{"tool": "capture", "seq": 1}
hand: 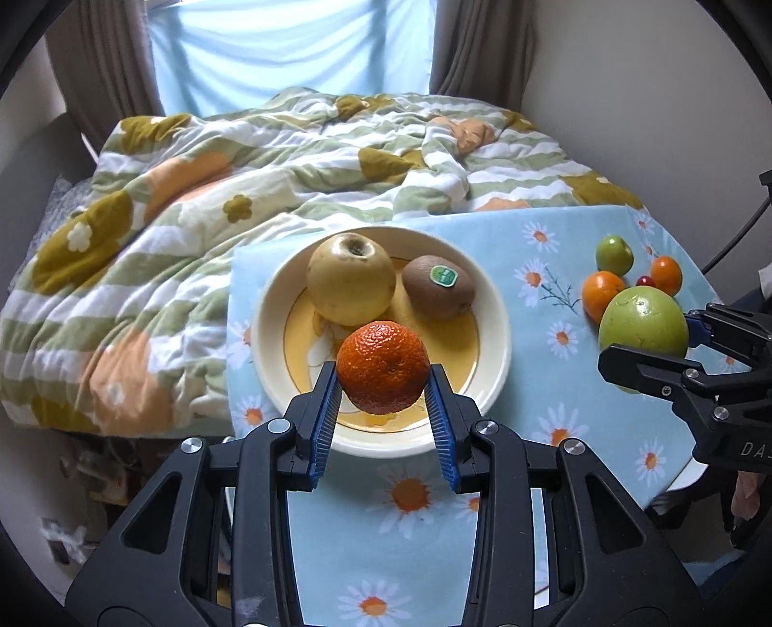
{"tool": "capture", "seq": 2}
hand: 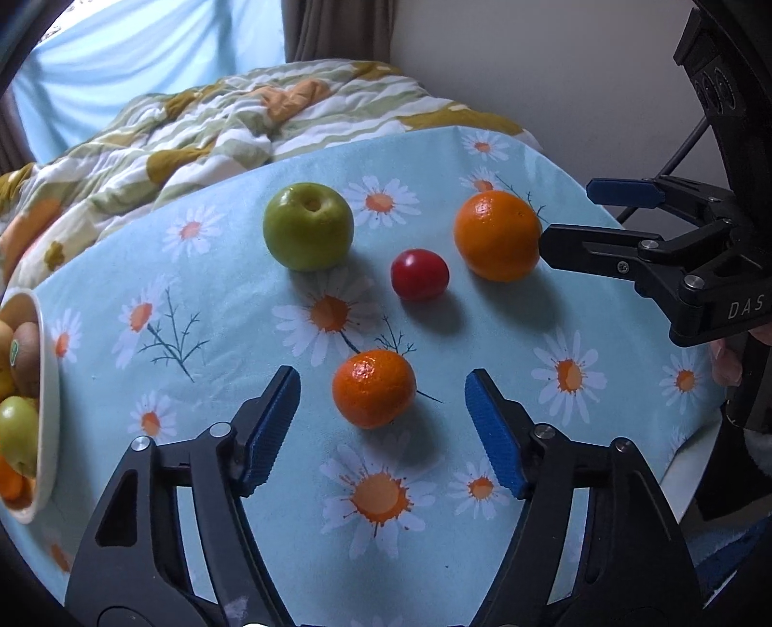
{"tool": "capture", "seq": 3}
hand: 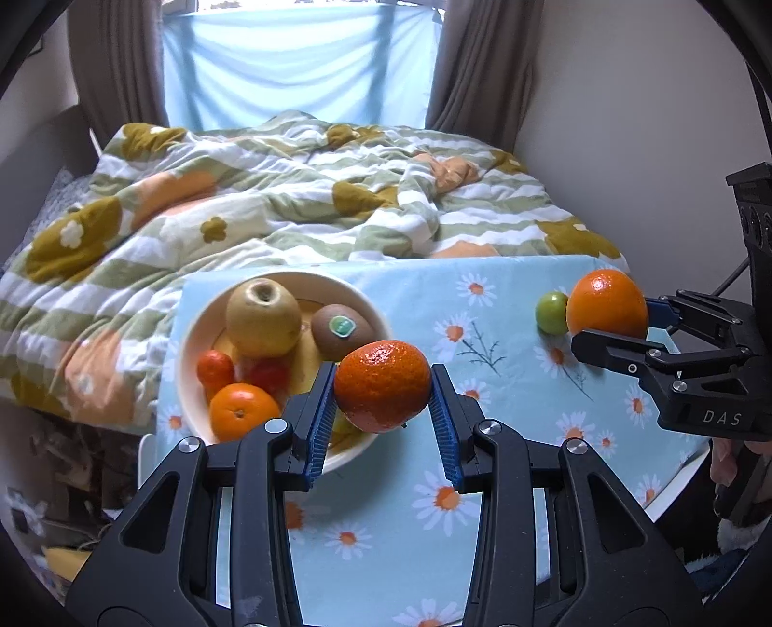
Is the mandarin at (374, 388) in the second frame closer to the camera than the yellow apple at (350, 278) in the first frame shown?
yes
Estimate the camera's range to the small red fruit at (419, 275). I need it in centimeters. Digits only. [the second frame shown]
15.9
